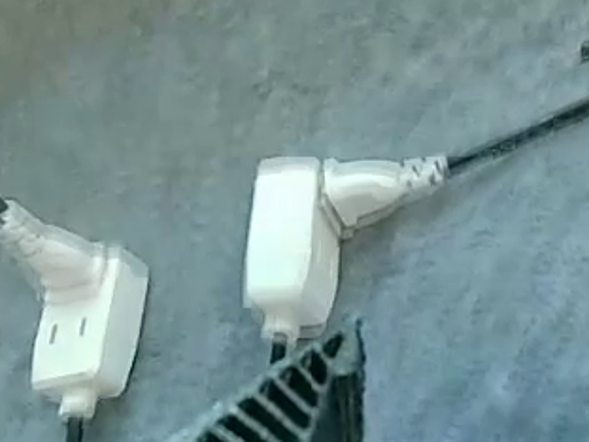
Question: Report the depth value at the surface at <442, 218>. Answer in mm.
Answer: 254

Question: The surface at <236, 199> nearer to the lens than the surface at <537, 299>?
Answer: No.

Question: Estimate the distance between the camera and the surface at <588, 248>. Answer in mm.
Answer: 228

Question: Less than 500 millimeters from the camera: is that where the surface at <531, 172> is?
Answer: Yes.

Question: How far is the surface at <452, 238> from me, looking through this camera? Answer in mm.
Answer: 249

Question: How far off is the surface at <442, 218> from the surface at <531, 172>? Answer in mm.
Answer: 30

